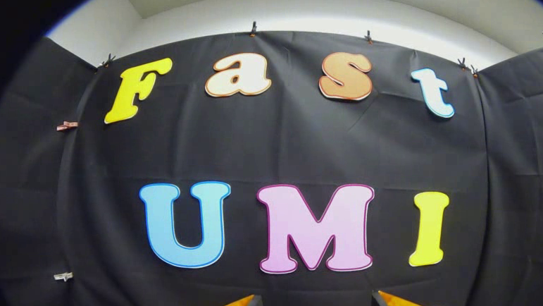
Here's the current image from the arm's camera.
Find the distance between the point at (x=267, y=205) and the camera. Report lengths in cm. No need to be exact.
Its depth is about 64 centimeters.

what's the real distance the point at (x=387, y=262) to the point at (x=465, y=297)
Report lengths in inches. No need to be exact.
Looks like 17 inches.

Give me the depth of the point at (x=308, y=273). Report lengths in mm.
Around 560 millimeters.

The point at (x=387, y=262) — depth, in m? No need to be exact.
0.55 meters from the camera.

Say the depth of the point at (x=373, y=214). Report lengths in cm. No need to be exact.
The depth is 60 centimeters.

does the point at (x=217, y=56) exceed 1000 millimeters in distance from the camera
Nope

